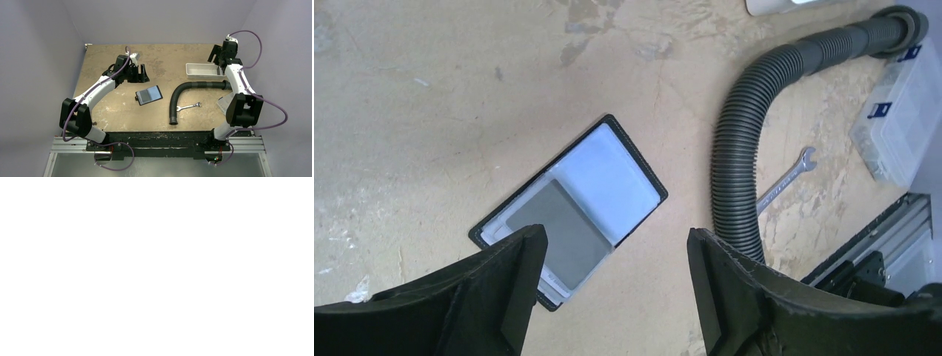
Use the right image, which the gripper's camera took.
Operator: In which direction and by how much should the end effector translate sideways to align with the grey card seen at x=561, y=233 (centimeters)? Digits only. Positive means right.
Robot: -5.3
Operator: How far does the arm still need to advance before the fingertips are even with the grey card seen at x=561, y=233 (centimeters)? Digits only.
Robot: 6.8
